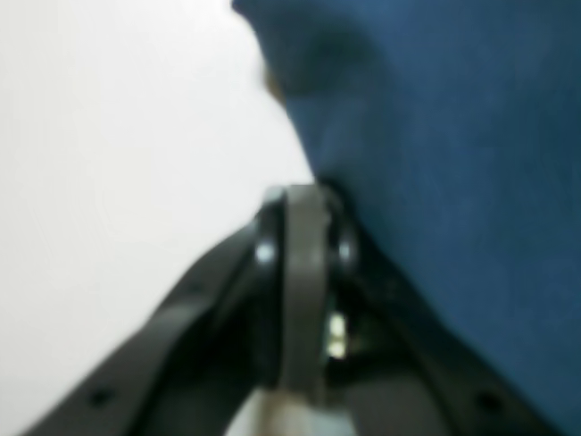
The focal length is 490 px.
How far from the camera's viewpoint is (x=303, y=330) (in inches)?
3.88

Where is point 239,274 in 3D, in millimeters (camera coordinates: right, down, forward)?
(-10, 11, 94)

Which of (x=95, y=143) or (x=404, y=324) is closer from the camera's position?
(x=404, y=324)

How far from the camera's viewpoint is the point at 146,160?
4.73 inches

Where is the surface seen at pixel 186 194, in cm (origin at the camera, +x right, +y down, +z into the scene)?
(-2.5, -0.6, 12.0)

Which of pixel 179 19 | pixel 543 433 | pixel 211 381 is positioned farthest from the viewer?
pixel 179 19

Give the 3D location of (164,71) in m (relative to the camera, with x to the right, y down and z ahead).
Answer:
(-0.030, -0.035, 0.117)

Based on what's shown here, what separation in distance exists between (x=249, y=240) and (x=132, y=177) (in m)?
0.039

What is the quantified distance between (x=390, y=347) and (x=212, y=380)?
3.1cm

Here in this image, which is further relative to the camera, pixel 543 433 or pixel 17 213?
pixel 17 213

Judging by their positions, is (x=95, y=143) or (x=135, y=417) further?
(x=95, y=143)

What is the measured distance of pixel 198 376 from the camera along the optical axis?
76 mm

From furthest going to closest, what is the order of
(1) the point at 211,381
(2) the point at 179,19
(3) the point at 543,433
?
(2) the point at 179,19 > (1) the point at 211,381 > (3) the point at 543,433

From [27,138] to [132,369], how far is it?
0.080 meters

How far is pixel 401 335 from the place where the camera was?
7.6 centimetres

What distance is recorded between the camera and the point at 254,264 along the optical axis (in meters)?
0.097

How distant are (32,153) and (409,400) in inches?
4.16

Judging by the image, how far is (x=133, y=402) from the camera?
2.39 inches

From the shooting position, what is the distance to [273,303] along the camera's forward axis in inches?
3.89

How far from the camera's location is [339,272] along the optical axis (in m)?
0.097

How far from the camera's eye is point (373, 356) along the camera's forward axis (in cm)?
8.6

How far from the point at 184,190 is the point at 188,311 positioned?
46mm
